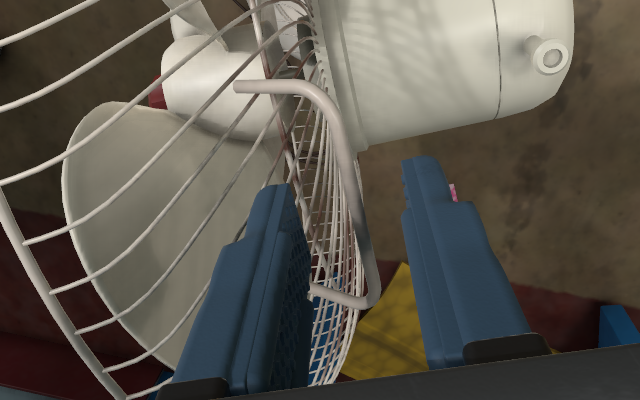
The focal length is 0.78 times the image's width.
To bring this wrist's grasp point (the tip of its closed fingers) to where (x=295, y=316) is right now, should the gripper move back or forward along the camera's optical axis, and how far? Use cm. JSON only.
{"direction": "back", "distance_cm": 2.9}

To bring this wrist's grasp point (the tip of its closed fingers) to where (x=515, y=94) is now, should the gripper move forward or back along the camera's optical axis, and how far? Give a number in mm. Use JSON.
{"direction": "forward", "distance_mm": 125}

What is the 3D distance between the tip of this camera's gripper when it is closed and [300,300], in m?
0.04

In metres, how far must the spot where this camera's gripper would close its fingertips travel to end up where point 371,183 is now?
0.64

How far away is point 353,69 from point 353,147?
0.05 m

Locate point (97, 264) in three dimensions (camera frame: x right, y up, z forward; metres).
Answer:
(-0.086, -0.025, 0.195)

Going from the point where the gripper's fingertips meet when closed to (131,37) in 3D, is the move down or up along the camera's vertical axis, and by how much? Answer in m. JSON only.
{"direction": "up", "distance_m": 0.047}

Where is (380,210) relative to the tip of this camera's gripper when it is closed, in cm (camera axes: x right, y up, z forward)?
(8.7, -1.3, 65.3)

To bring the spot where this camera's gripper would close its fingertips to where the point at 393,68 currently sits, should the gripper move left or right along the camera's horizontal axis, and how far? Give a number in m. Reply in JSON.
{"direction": "right", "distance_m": 0.029}

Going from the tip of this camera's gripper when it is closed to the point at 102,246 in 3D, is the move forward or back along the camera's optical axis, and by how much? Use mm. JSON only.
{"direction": "forward", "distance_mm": 48}

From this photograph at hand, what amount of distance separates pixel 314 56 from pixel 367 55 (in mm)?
37

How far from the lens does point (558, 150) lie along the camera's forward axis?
725 mm

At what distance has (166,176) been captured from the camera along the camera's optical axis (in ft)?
0.86

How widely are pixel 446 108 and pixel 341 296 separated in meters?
0.15

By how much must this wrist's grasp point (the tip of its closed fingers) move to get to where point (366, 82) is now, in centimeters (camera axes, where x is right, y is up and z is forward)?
(1.5, 6.7, 11.9)

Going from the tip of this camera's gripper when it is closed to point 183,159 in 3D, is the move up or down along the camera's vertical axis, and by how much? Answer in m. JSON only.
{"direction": "up", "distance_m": 0.026}

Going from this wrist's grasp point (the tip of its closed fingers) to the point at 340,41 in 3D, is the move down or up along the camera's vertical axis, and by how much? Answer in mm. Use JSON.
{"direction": "up", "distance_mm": 86}

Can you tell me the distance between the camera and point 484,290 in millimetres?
89

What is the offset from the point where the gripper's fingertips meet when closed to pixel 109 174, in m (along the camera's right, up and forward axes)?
(-0.104, 0.015, 0.071)

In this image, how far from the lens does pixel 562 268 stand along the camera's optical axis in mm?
810
